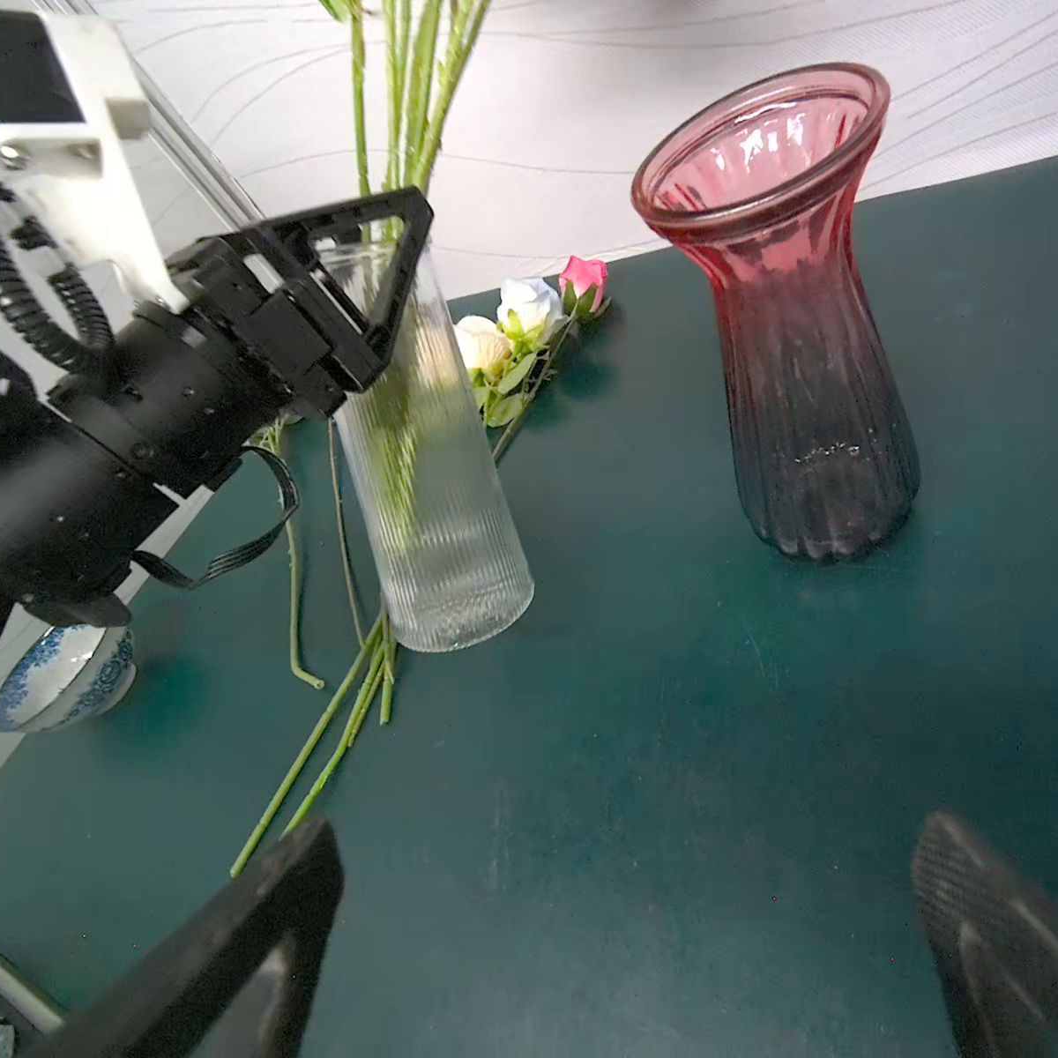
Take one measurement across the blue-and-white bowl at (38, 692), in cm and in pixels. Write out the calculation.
Real size ≈ 11.6 cm
Edges: (2, 684), (135, 670)
Size in the image = √((135 − 2)² + (684 − 670)²) = 134 px
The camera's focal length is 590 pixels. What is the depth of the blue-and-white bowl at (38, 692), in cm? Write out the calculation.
Depth = focal length × real size ÷ size in the image = 590 × 11.6 ÷ 134 = 51.1 cm
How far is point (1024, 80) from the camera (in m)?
0.478
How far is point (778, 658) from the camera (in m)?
0.334
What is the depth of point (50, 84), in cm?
20.9
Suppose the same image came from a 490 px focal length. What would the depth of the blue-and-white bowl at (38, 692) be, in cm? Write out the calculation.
Depth = focal length × real size ÷ size in the image = 490 × 11.6 ÷ 134 = 42.4 cm
